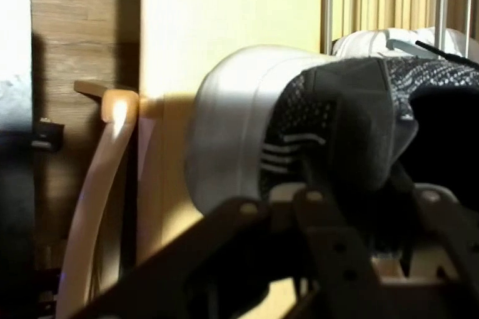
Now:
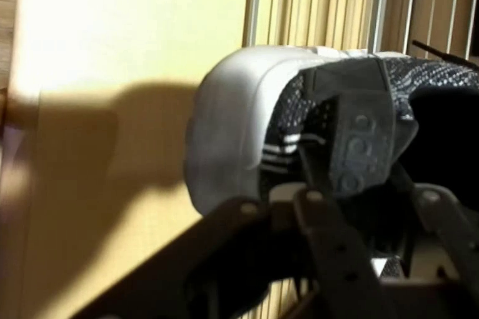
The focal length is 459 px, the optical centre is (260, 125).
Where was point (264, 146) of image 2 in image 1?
moved
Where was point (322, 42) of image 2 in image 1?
[391, 25]
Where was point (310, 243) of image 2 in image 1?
on the gripper
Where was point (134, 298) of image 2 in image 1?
on the gripper
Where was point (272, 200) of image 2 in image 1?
on the gripper
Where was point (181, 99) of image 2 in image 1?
hidden
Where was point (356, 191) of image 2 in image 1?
moved
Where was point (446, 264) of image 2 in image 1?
on the gripper
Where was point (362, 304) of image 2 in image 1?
on the gripper
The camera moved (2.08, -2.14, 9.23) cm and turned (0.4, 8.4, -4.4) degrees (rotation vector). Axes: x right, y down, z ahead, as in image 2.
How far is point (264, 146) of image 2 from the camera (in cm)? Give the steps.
Same point in image 1: it moved, so can't triangulate
Depth ≈ 15.9 cm
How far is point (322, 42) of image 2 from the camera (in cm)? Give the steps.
Same point in image 1: (391, 25)
Lens distortion: small
Corrected for the turn = (391, 25) rotated by (-0.4, -8.4, 4.4) degrees = (327, 39)
Parallax in x = 327 - 322 = 5 px, too small to triangulate
Depth ≈ 64.7 cm
